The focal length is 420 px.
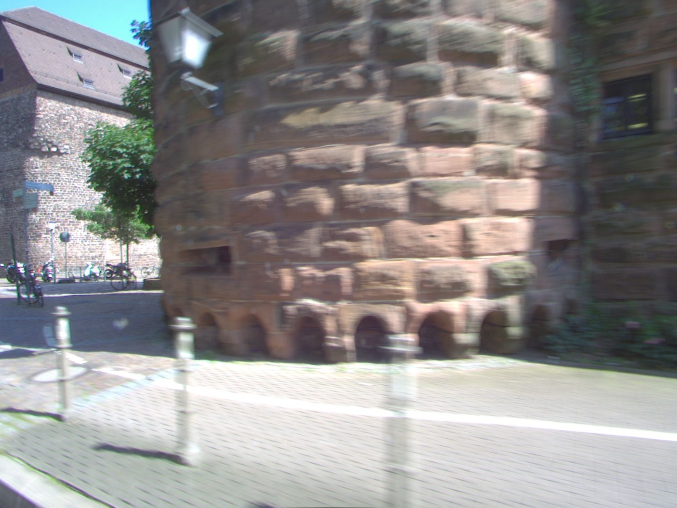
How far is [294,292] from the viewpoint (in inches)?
185

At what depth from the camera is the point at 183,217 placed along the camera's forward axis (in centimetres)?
548

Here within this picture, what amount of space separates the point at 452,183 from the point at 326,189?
1372 millimetres

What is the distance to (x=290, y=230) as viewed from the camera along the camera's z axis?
469 cm

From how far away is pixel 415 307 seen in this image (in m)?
4.56

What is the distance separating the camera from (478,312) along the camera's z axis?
4.68m

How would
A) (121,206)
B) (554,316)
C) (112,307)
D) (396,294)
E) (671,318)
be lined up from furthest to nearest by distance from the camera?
(121,206), (112,307), (671,318), (554,316), (396,294)

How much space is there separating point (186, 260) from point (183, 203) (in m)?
0.76

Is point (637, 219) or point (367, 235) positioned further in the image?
point (637, 219)

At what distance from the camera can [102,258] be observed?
3478cm

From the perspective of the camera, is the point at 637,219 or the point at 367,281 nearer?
the point at 367,281

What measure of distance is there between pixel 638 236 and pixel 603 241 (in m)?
0.40

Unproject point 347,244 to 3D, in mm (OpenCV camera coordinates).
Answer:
(91, -94, 4524)

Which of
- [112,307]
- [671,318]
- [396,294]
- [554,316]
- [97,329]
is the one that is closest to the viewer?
[396,294]

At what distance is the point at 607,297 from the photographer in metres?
5.92

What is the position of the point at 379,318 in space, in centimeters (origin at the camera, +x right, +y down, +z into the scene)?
(46, 72, 475)

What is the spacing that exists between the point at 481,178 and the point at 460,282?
1161 millimetres

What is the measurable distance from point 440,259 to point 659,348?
265cm

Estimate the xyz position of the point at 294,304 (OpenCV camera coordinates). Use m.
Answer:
(-0.50, 0.55, 4.67)

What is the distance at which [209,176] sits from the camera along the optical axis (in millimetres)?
5086

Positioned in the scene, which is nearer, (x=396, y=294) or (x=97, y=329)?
(x=396, y=294)

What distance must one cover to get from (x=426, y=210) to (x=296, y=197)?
4.70 ft

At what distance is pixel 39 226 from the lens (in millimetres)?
32256
